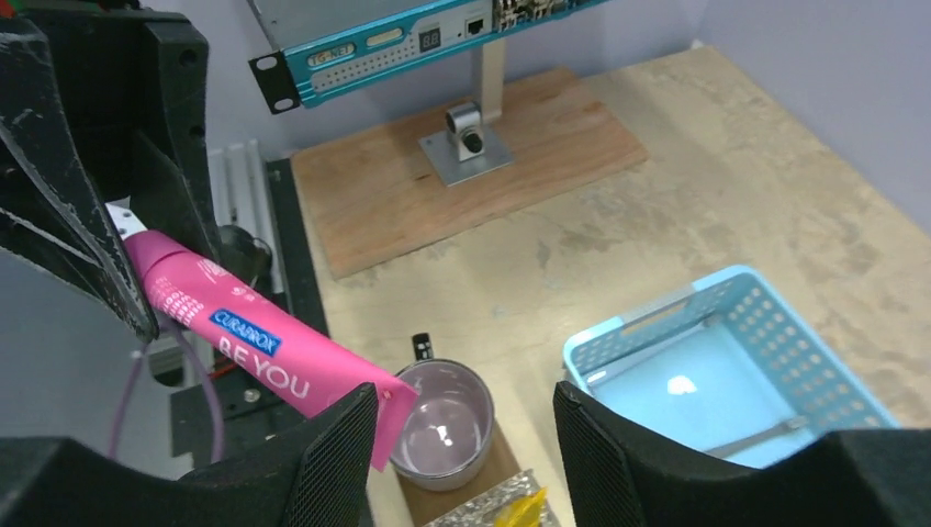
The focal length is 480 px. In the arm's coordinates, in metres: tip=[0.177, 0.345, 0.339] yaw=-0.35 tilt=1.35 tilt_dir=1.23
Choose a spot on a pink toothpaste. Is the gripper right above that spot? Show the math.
Pink toothpaste: at (302, 365)
Going straight down, the gripper lands at: (481, 505)
Error right in the image: about -0.065 m
Error up in the image: about 0.023 m
Image right, in the arm's axes = (cos(yaw), sin(yaw)) = (cos(-0.35), sin(-0.35)) = (0.939, -0.343)
Image up, in the arm's axes = (-sin(yaw), cos(yaw)) = (0.343, 0.939)
Move = error right * image right + error up * image up = -0.065 * (0.939, -0.343) + 0.023 * (0.343, 0.939) = (-0.053, 0.044) m
Goal = tip + move = (0.177, 0.345) + (-0.053, 0.044) = (0.124, 0.389) m
Length of the move = sqrt((-0.053)^2 + 0.044^2) = 0.069 m
Lined up (within 0.02 m)? 0.069 >= 0.02, so no
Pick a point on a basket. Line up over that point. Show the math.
Basket: at (713, 367)
Going straight down, the gripper lands at: (481, 505)
Error right in the image: about 0.237 m
Error up in the image: about 0.138 m
Image right, in the arm's axes = (cos(yaw), sin(yaw)) = (cos(-0.35), sin(-0.35)) = (0.939, -0.343)
Image up, in the arm's axes = (-sin(yaw), cos(yaw)) = (0.343, 0.939)
Move = error right * image right + error up * image up = 0.237 * (0.939, -0.343) + 0.138 * (0.343, 0.939) = (0.270, 0.048) m
Goal = tip + move = (0.177, 0.345) + (0.270, 0.048) = (0.447, 0.393) m
Length of the move = sqrt(0.270^2 + 0.048^2) = 0.274 m
Lined up already (within 0.02 m)? 0.274 >= 0.02, so no
